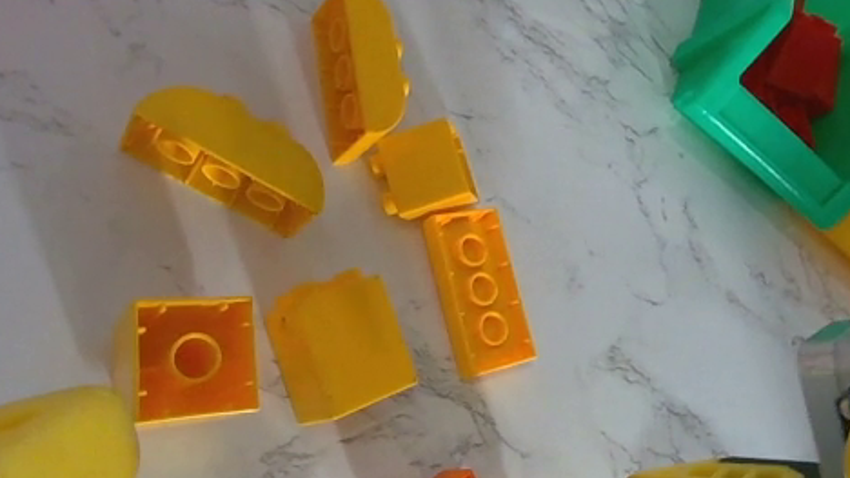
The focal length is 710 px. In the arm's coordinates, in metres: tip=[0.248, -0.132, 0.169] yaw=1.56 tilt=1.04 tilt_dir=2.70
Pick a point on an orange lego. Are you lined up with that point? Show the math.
Orange lego: pixel (474, 277)
Spot straight below the gripper: (191, 459)
Gap right in the image ≈ 0.094 m
Gap up in the image ≈ 0.071 m
Image right, in the arm's axes = (cos(yaw), sin(yaw)) = (cos(1.56), sin(1.56)) = (0.011, 1.000)
Image up, in the arm's axes = (-sin(yaw), cos(yaw)) = (-1.000, 0.011)
Move = gap right · image right + gap up · image up = 0.094 · (0.011, 1.000) + 0.071 · (-1.000, 0.011) = (-0.070, 0.095) m
Target = tip + move = (0.248, -0.132) + (-0.070, 0.095) = (0.178, -0.037) m
Length of the move = √((-0.070)² + 0.095²) = 0.118 m
Lined up (within 0.02 m)? 0.118 ≥ 0.02, so no
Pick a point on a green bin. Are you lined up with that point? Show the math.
Green bin: pixel (825, 182)
Spot straight below the gripper: (191, 459)
Gap right in the image ≈ 0.303 m
Gap up in the image ≈ 0.153 m
Image right, in the arm's axes = (cos(yaw), sin(yaw)) = (cos(1.56), sin(1.56)) = (0.011, 1.000)
Image up, in the arm's axes = (-sin(yaw), cos(yaw)) = (-1.000, 0.011)
Move = gap right · image right + gap up · image up = 0.303 · (0.011, 1.000) + 0.153 · (-1.000, 0.011) = (-0.150, 0.305) m
Target = tip + move = (0.248, -0.132) + (-0.150, 0.305) = (0.098, 0.173) m
Length of the move = √((-0.150)² + 0.305²) = 0.340 m
Lined up (within 0.02 m)? 0.340 ≥ 0.02, so no
